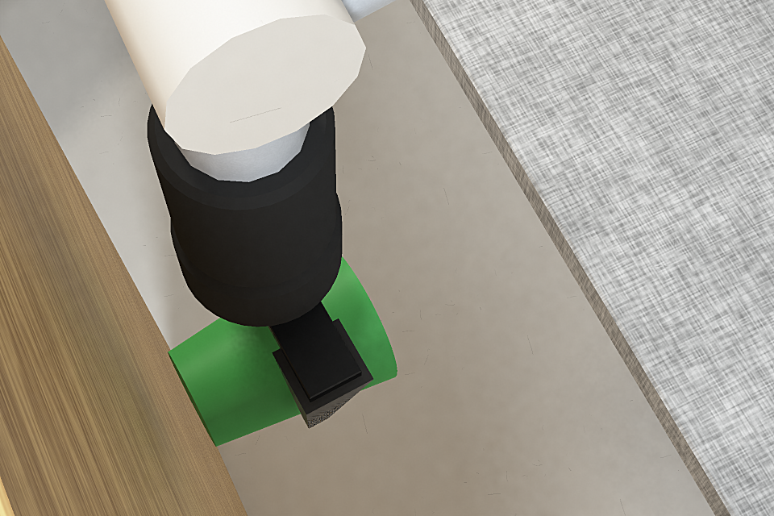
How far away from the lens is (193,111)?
33.4cm

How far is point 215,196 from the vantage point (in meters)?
0.405

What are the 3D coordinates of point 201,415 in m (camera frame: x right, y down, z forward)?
(-0.090, 0.077, 0.606)

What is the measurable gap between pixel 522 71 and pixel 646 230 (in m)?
0.138

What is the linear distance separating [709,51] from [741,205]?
0.378ft

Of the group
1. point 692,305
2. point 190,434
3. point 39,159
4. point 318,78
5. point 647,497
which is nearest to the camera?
point 318,78

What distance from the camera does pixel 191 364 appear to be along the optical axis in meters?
0.611

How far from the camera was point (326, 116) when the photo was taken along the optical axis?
418 mm

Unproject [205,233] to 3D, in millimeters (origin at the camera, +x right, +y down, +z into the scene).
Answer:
(-63, -9, 431)

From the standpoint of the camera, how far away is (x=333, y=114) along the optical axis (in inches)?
16.59

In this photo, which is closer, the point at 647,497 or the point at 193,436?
the point at 193,436

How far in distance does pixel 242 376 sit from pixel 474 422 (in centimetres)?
95.6

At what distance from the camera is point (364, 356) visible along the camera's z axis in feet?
2.031

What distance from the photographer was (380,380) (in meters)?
0.640

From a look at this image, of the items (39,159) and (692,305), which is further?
(692,305)

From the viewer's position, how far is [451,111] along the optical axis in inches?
67.15

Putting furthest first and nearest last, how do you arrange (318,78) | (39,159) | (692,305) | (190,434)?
(190,434)
(692,305)
(39,159)
(318,78)

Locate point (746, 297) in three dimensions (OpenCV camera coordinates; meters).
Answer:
(0.221, 0.025, 0.766)

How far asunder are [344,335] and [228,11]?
0.726 ft

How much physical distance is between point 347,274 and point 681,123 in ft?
0.994

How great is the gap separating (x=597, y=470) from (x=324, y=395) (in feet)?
3.491

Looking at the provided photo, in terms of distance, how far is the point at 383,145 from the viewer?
168.7 centimetres
